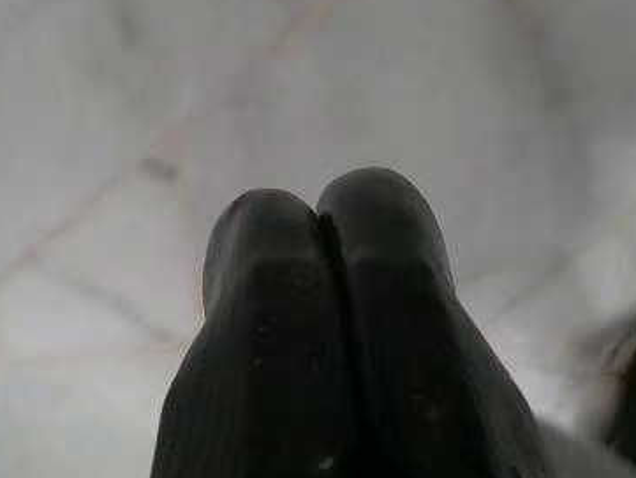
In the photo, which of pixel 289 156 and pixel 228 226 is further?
pixel 289 156

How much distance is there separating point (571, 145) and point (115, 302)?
426 millimetres

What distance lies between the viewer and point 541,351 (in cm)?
65.2

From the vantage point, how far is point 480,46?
62.1cm

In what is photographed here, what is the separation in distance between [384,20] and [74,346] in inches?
15.77

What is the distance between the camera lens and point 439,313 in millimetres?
66

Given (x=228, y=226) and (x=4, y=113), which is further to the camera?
(x=4, y=113)

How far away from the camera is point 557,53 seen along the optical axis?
0.62m

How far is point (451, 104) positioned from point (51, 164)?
35.8cm

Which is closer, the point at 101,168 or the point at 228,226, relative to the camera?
the point at 228,226

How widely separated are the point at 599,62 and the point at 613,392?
0.935ft

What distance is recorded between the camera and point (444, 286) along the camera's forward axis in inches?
2.87

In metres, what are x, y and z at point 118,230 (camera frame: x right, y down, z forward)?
(-0.178, -0.008, 0.630)

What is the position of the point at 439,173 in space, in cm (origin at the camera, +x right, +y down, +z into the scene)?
(10.5, -5.8, 63.1)

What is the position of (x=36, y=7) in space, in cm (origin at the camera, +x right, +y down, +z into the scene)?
(-25.0, -20.4, 60.4)

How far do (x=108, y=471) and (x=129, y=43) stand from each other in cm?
38.7

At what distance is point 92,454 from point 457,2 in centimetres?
51.7

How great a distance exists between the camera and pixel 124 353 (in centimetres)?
64.2

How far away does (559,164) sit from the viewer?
0.63 m

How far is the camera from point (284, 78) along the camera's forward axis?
0.62 m

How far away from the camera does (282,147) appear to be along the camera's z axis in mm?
626
